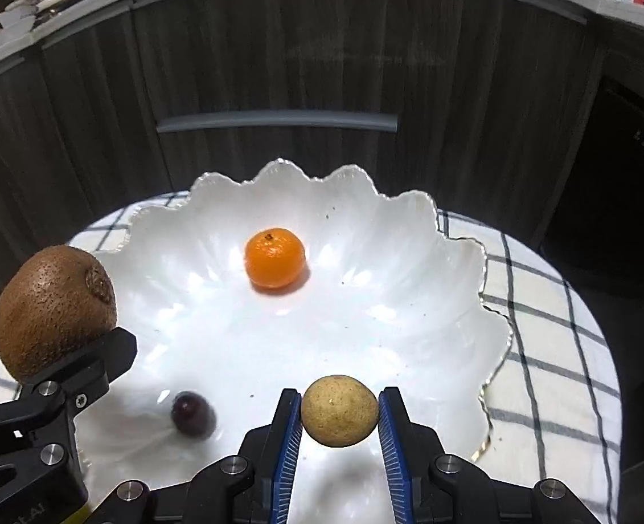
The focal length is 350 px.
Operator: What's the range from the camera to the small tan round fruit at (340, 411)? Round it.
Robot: That's 10 centimeters.
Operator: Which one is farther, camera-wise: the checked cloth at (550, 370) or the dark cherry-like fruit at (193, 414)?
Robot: the checked cloth
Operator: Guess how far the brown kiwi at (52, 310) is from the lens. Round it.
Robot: It's about 10 centimeters away.
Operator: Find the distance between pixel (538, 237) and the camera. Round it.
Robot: About 78 centimeters.
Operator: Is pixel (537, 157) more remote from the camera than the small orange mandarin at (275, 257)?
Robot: yep
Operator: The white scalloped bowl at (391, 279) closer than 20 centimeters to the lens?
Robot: nope
